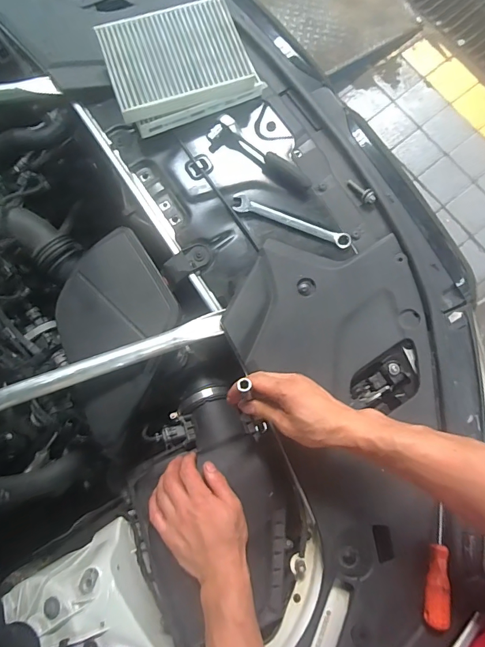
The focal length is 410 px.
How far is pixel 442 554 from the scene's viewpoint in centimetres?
55.5

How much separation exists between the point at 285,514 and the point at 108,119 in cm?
74.9

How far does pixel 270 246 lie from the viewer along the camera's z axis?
0.652m

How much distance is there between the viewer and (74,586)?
568mm

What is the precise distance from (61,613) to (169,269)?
0.515 metres

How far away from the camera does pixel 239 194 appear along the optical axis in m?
0.673

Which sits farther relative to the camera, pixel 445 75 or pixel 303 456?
pixel 445 75

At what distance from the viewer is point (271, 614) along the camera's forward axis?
21.60 inches

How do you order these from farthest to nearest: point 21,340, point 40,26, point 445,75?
1. point 445,75
2. point 40,26
3. point 21,340

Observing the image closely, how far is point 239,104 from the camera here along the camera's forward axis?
71.3cm

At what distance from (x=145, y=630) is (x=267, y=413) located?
356 mm

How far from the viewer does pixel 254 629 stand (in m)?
0.452

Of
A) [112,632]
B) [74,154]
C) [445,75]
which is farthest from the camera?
[445,75]

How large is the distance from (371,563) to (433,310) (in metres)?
0.381

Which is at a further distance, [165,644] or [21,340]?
[21,340]

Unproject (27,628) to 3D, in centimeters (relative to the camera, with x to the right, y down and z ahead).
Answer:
(-28.7, 40.7, 54.1)

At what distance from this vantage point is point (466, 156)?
1618mm

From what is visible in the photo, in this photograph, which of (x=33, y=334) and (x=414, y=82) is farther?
(x=414, y=82)

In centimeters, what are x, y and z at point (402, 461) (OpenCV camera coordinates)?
(17.5, 15.1, 44.8)

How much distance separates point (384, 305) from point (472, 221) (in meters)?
1.181

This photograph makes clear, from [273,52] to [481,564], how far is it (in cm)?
89.1

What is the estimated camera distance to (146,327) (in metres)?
0.635

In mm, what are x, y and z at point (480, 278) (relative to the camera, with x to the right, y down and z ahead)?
(888, -167, 1528)
